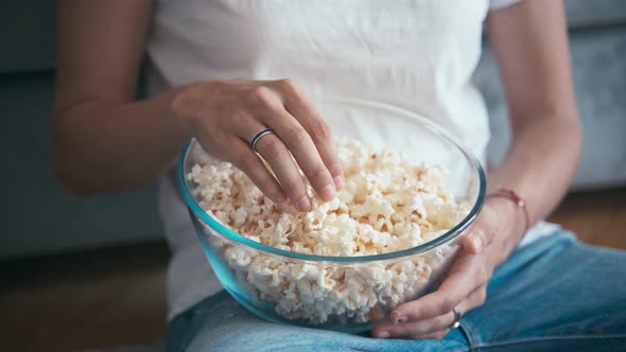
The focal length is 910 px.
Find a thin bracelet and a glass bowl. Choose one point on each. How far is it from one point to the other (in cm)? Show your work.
Thin bracelet: pixel (515, 199), depth ≈ 88.5 cm
Glass bowl: pixel (355, 276), depth ≈ 67.5 cm
Difference in the image plane ≈ 17.2 cm
Depth difference = 88.5 - 67.5 = 21.0 cm
Total distance = √(difference in the image plane² + depth difference²) = √(17.2² + 21.0²) = 27.1 cm
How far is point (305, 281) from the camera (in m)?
0.68
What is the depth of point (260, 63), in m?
0.86
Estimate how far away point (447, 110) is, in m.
0.92
